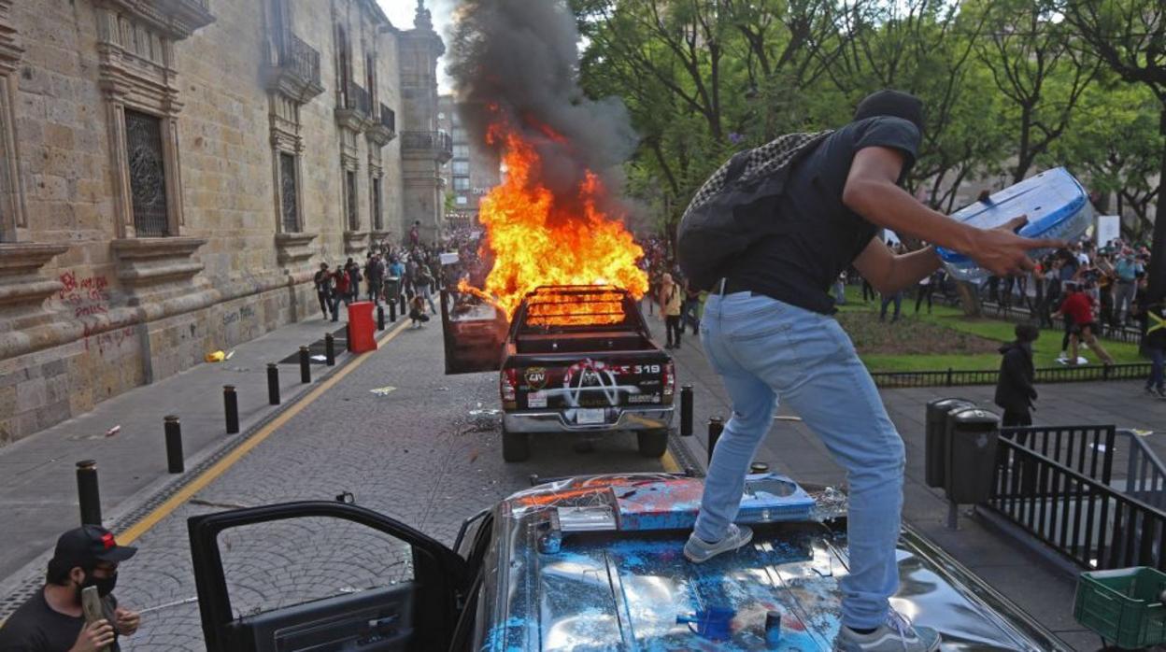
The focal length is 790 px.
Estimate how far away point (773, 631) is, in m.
1.821
